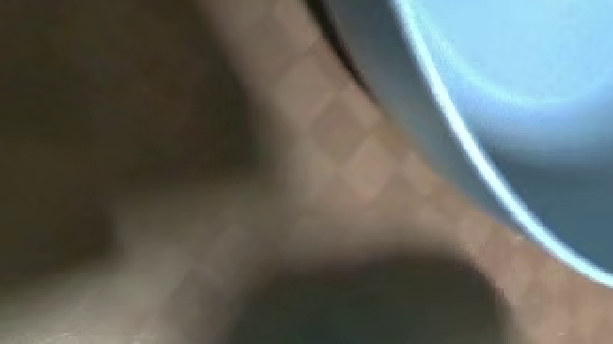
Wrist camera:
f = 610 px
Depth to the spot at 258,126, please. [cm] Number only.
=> 13.2
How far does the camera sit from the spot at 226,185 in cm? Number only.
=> 12.9
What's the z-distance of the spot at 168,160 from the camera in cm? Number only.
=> 12.2
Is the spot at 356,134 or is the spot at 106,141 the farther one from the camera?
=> spot at 356,134
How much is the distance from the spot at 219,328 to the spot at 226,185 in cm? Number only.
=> 3.1
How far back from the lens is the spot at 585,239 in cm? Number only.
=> 12.9
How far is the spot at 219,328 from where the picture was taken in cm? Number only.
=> 13.0
